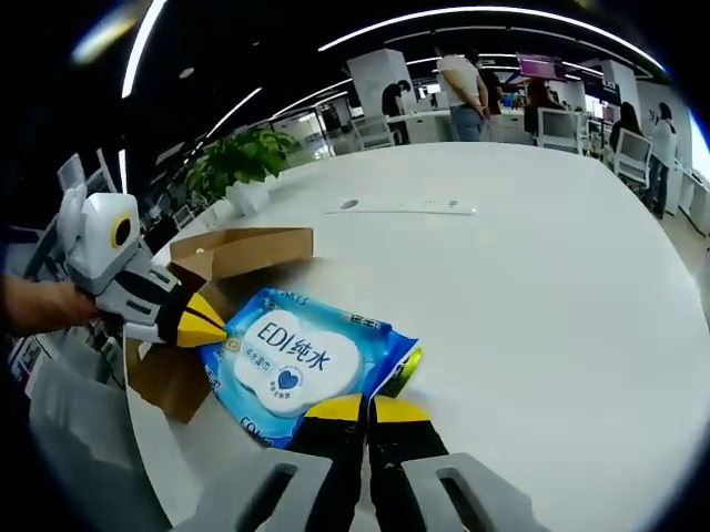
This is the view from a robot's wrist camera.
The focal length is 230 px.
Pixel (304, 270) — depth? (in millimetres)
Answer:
About 333 millimetres
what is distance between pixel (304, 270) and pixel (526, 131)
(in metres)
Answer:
About 2.56 metres
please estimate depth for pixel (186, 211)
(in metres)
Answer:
About 3.86 metres
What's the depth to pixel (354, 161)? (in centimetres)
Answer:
About 84 centimetres
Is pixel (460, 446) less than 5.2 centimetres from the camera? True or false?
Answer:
False
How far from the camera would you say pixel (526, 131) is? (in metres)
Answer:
About 1.54 metres
